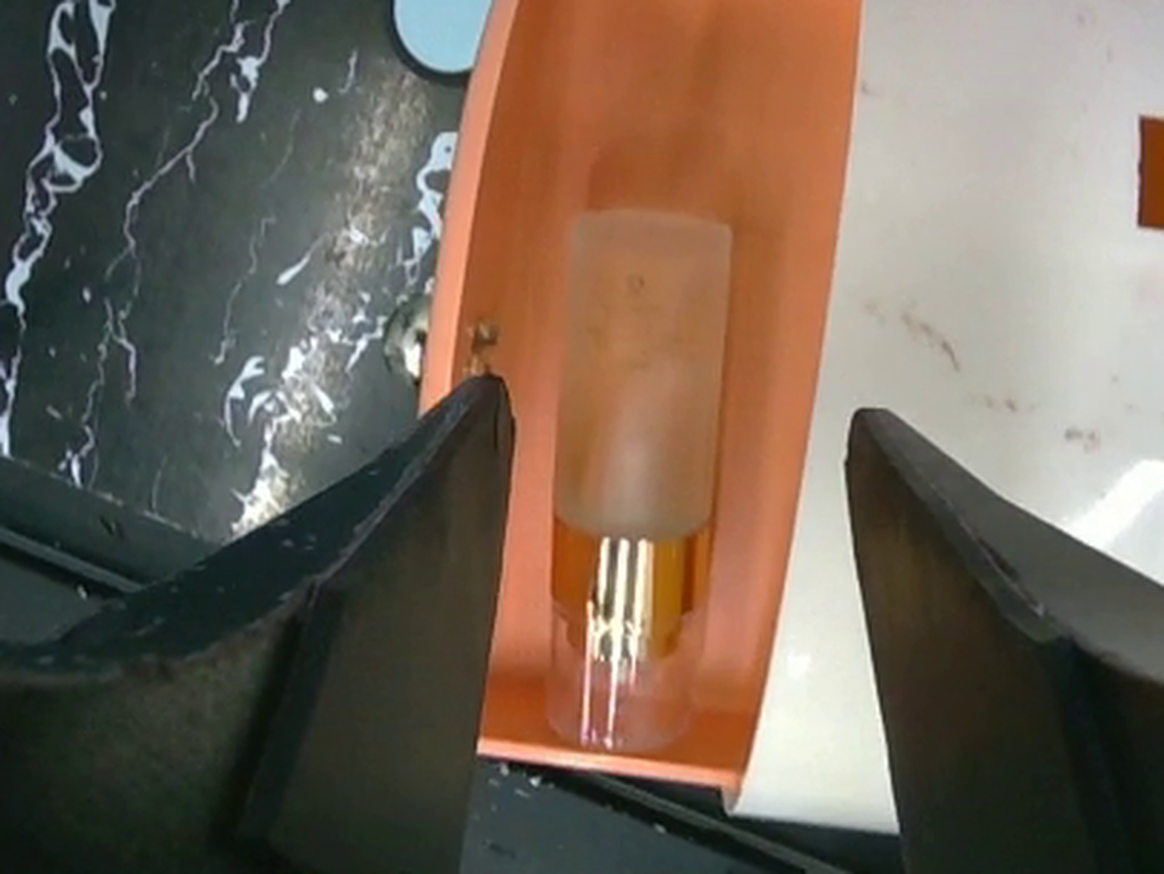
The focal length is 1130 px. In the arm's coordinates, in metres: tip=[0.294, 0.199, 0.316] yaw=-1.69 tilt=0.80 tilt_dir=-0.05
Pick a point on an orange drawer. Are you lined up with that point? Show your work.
Orange drawer: pixel (671, 70)
Going straight down, the gripper lands at: (705, 340)
Offset right in the image ≈ -0.008 m
Offset up in the image ≈ 0.058 m
Image right, in the arm's axes = (cos(yaw), sin(yaw)) = (cos(-1.69), sin(-1.69)) = (-0.119, -0.993)
Image up, in the arm's axes = (-sin(yaw), cos(yaw)) = (0.993, -0.119)
Move = offset right * image right + offset up * image up = -0.008 * (-0.119, -0.993) + 0.058 * (0.993, -0.119) = (0.059, 0.001) m
Target = tip + move = (0.294, 0.199) + (0.059, 0.001) = (0.353, 0.200) m
Distance to move = sqrt(0.059^2 + 0.001^2) = 0.059 m
Lined up (within 0.02 m)? 0.059 >= 0.02, so no
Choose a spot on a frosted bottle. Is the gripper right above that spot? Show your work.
Frosted bottle: pixel (636, 444)
Going straight down, the gripper lands at: (705, 340)
Offset right in the image ≈ -0.015 m
Offset up in the image ≈ -0.021 m
Image right, in the arm's axes = (cos(yaw), sin(yaw)) = (cos(-1.69), sin(-1.69)) = (-0.119, -0.993)
Image up, in the arm's axes = (-sin(yaw), cos(yaw)) = (0.993, -0.119)
Move = offset right * image right + offset up * image up = -0.015 * (-0.119, -0.993) + (-0.021) * (0.993, -0.119) = (-0.019, 0.017) m
Target = tip + move = (0.294, 0.199) + (-0.019, 0.017) = (0.275, 0.216) m
Distance to move = sqrt((-0.019)^2 + 0.017^2) = 0.025 m
Lined up (within 0.02 m)? 0.025 >= 0.02, so no
